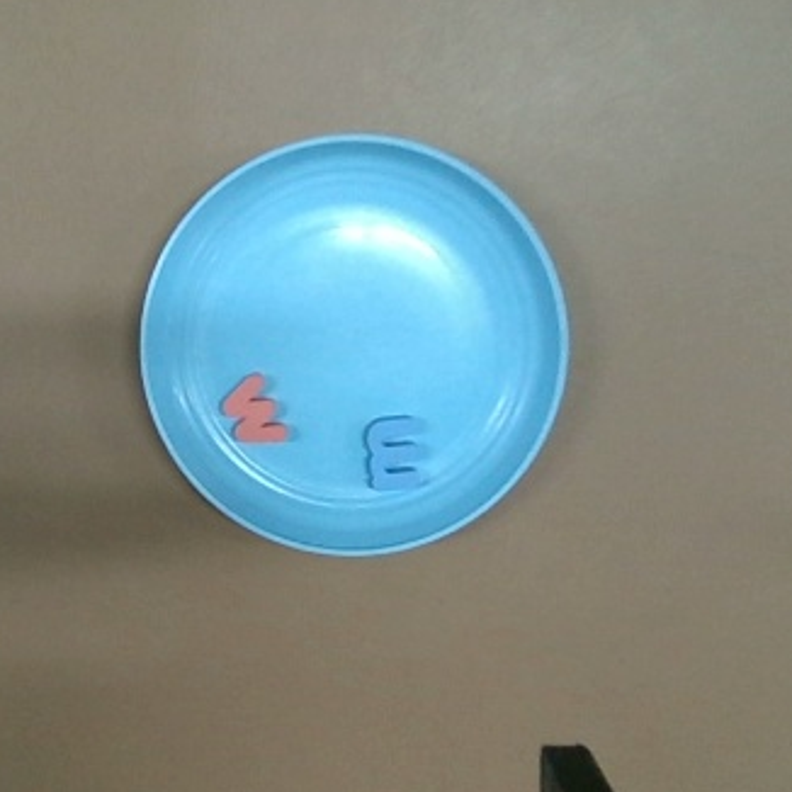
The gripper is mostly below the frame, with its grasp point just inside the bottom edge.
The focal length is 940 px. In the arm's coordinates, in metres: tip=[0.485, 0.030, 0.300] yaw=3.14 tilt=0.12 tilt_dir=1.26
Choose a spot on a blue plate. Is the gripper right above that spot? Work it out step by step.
Blue plate: at (353, 331)
Going straight down, the gripper lands at: (321, 399)
Gap right in the picture ≈ 0.016 m
Gap up in the picture ≈ 0.032 m
Picture right, in the arm's axes = (cos(yaw), sin(yaw)) = (cos(3.14), sin(3.14)) = (-1.000, 0.002)
Picture up, in the arm's axes = (-sin(yaw), cos(yaw)) = (-0.002, -1.000)
Move = gap right × picture right + gap up × picture up = 0.016 × (-1.000, 0.002) + 0.032 × (-0.002, -1.000) = (-0.016, -0.032) m
New position = tip + move = (0.485, 0.030) + (-0.016, -0.032) = (0.469, -0.002) m
Length of the move = √((-0.016)² + (-0.032)²) = 0.036 m
Lined up (within 0.02 m)? 0.036 ≥ 0.02, so no
